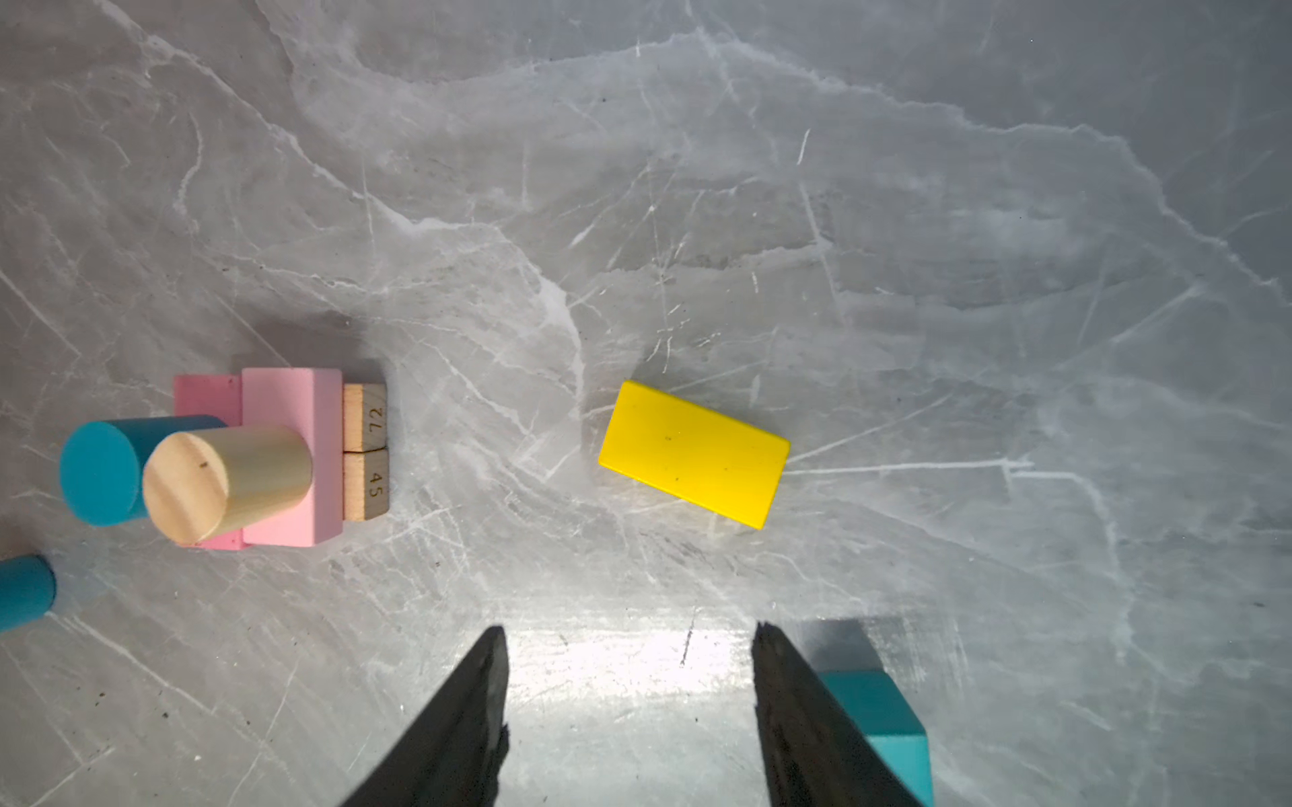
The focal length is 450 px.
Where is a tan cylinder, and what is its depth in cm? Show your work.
Pixel: (222, 477)
Endpoints: (210, 430), (244, 526)
Size in the image = √((244 − 210)² + (526 − 430)²) = 102 px
Real size ≈ 2.9 cm
Distance = focal length × real size / size in the image = 450 × 2.9 / 102 = 12.8 cm
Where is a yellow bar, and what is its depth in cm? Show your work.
Pixel: (679, 446)
Endpoints: (610, 420), (777, 486)
Size in the image = √((777 − 610)² + (486 − 420)²) = 180 px
Real size ≈ 6.0 cm
Distance = focal length × real size / size in the image = 450 × 6.0 / 180 = 15.0 cm
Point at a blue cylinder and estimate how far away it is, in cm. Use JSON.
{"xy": [110, 446], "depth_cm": 13.4}
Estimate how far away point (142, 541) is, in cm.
20.7
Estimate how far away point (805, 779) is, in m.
0.070
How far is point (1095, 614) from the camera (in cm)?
15.2
